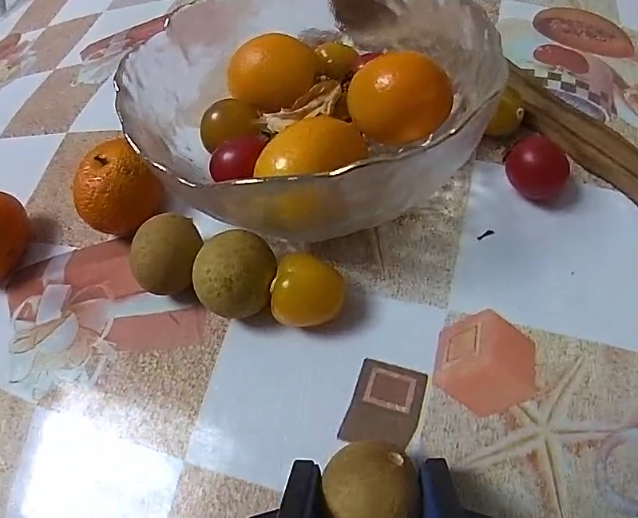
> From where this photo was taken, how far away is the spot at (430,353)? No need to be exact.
0.14 m
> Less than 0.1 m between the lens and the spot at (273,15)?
No
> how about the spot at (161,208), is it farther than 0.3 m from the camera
No
